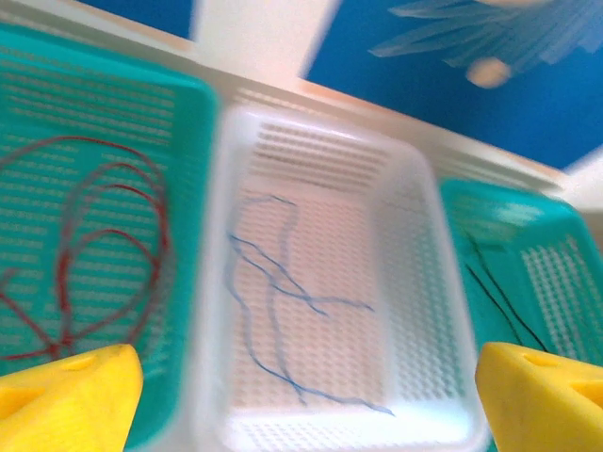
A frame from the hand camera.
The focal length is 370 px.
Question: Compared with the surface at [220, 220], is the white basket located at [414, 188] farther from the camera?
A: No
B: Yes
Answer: B

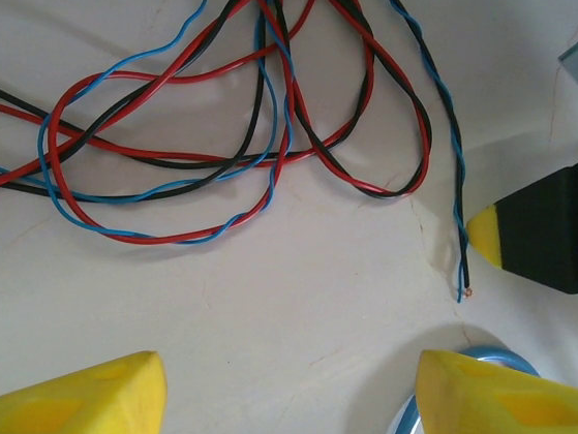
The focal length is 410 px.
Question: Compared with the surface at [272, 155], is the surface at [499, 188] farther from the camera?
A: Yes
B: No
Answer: A

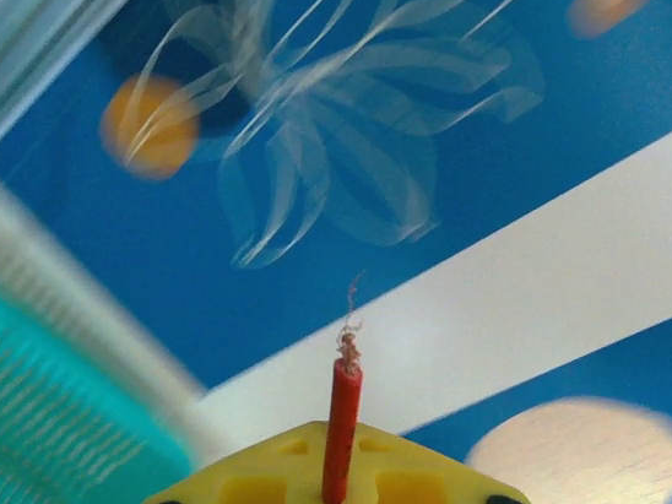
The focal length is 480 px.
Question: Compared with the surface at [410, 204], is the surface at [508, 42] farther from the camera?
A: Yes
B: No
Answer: B

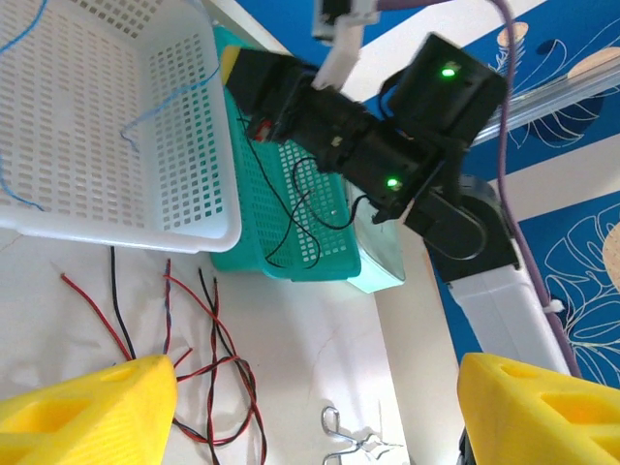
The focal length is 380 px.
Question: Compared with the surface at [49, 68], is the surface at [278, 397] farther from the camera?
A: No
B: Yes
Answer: B

